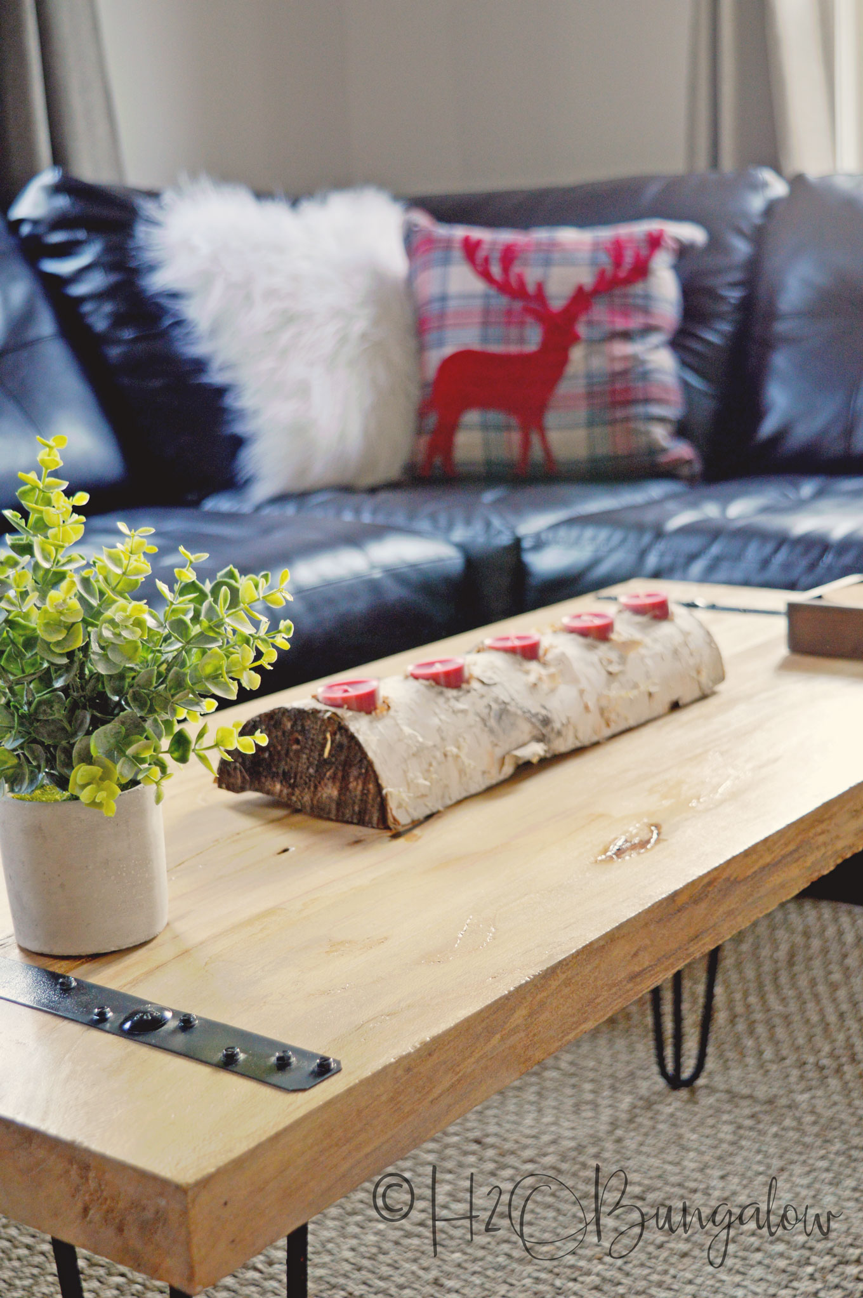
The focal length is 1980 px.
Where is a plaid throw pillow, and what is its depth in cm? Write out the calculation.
Pixel: (548, 350)
Edges: (415, 308), (680, 391)
Size in pixels = sqrt((680 - 415)^2 + (391 - 308)^2) = 278 px
Actual size ≈ 43.1 cm
Depth = focal length * actual size / size in pixels = 1980 * 43.1 / 278 = 307.0 cm
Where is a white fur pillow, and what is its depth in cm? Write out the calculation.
Pixel: (295, 327)
Edges: (204, 179), (378, 483)
Size in pixels = sqrt((378 - 204)^2 + (483 - 179)^2) = 350 px
Actual size ≈ 53.9 cm
Depth = focal length * actual size / size in pixels = 1980 * 53.9 / 350 = 304.9 cm
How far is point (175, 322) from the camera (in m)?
3.004
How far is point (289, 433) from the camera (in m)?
3.017
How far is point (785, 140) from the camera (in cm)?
354.6
